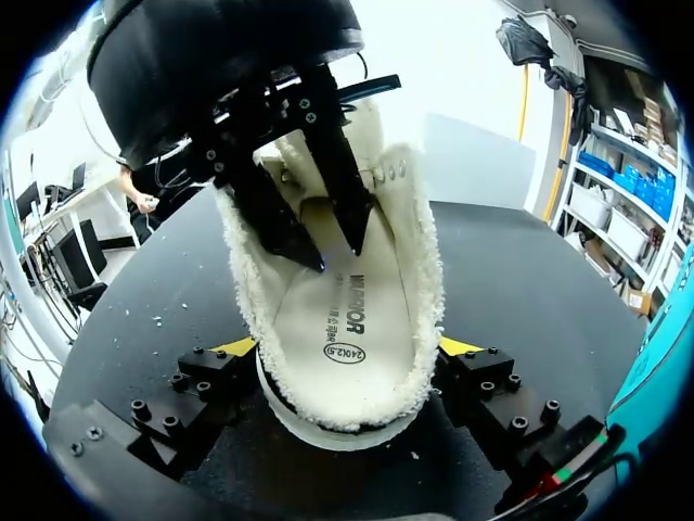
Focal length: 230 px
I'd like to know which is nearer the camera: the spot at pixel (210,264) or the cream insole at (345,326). cream insole at (345,326)
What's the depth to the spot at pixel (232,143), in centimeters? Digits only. 7.9
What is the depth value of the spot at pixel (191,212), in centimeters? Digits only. 27.1
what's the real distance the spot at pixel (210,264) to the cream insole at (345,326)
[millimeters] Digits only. 140
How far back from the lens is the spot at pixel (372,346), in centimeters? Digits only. 9.9
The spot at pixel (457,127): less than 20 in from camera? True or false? true
